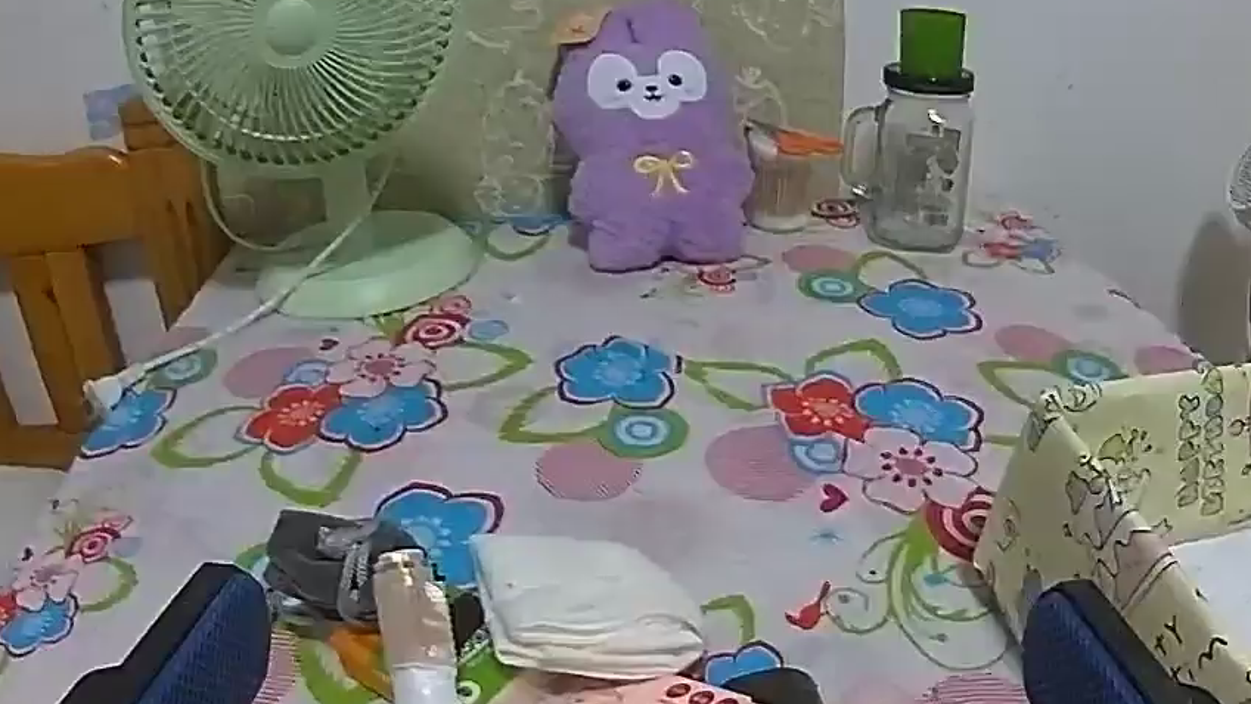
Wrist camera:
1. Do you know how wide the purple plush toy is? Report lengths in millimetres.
128
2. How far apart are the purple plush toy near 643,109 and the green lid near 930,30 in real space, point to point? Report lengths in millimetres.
225
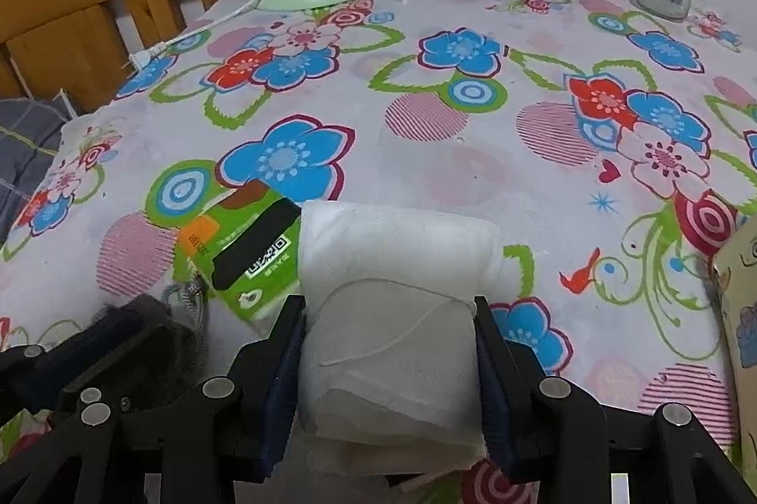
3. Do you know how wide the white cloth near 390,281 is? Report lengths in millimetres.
42
